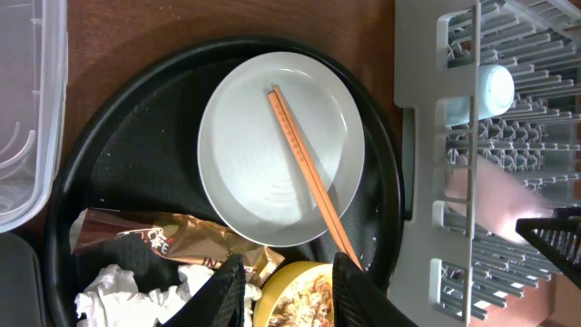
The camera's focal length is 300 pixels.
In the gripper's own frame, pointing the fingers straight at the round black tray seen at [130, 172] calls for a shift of 5.0 in left and 1.4 in down.
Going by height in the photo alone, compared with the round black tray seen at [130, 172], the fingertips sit lower.
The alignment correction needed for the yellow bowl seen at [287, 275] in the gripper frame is 0.1 in left and 5.6 in down.
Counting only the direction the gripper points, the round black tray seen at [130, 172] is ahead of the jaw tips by 5.3 in.
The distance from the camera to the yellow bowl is 10.8 in.
